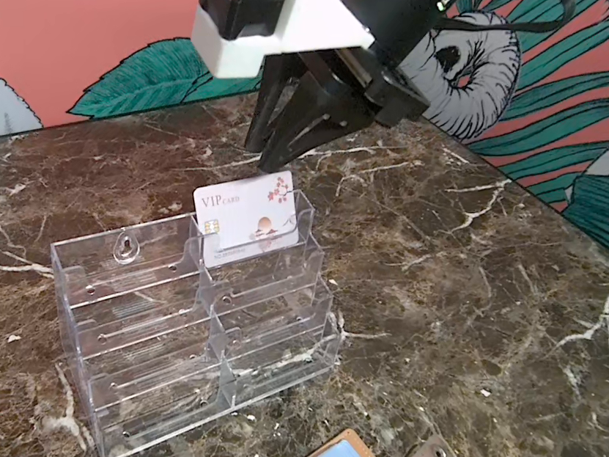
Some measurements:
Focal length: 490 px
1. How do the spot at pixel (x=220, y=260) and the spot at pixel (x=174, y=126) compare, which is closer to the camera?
The spot at pixel (x=220, y=260)
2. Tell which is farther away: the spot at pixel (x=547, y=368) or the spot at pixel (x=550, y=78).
The spot at pixel (x=550, y=78)
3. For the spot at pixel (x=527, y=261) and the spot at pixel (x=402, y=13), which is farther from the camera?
The spot at pixel (x=527, y=261)
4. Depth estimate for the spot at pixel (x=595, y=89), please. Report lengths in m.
0.721 m
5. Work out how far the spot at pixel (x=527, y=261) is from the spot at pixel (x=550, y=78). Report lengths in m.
0.279 m
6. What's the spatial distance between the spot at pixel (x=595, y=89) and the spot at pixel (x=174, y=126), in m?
0.541 m
